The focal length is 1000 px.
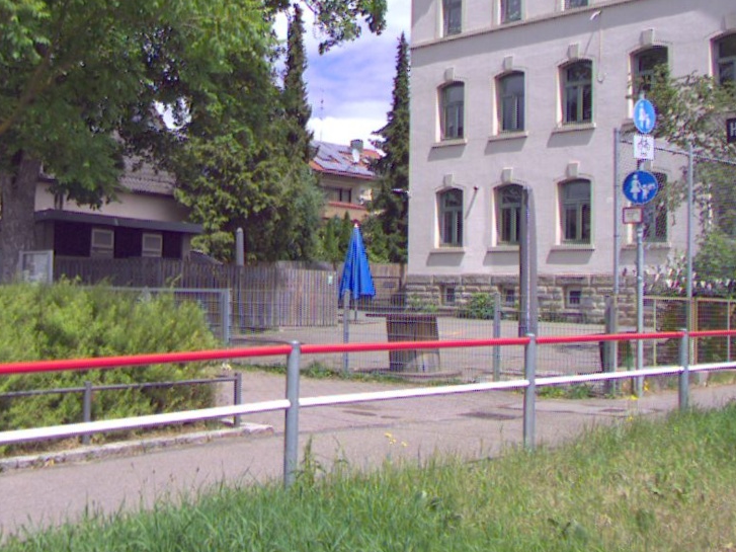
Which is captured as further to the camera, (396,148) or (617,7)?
(396,148)

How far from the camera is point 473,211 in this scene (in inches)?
1468

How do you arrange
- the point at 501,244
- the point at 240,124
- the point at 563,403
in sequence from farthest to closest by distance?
the point at 501,244 → the point at 240,124 → the point at 563,403

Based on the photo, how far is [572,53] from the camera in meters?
35.1

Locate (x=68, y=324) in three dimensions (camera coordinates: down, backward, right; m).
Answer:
(0.37, -7.48, -2.28)

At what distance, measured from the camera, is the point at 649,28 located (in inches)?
1318

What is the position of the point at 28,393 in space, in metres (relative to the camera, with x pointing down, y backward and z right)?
(0.84, -7.05, -2.46)

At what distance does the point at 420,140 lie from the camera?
38828 mm

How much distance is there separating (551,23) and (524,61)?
140 cm

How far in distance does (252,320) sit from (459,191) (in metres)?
15.9

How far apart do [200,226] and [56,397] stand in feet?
97.7

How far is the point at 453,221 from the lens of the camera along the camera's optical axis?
1531 inches

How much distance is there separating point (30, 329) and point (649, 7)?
96.5 ft

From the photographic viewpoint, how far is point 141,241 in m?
28.3

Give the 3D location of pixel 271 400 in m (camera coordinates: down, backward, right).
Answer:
(1.40, -11.87, -1.13)

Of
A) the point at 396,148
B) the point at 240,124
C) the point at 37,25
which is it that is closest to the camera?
the point at 37,25

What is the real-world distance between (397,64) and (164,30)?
4351cm

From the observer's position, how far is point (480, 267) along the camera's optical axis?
37132mm

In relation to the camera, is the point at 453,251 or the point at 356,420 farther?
the point at 453,251

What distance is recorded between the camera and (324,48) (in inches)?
841

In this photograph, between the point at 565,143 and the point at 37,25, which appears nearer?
the point at 37,25

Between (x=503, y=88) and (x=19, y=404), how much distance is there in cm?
3170

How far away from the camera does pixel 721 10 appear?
106 ft
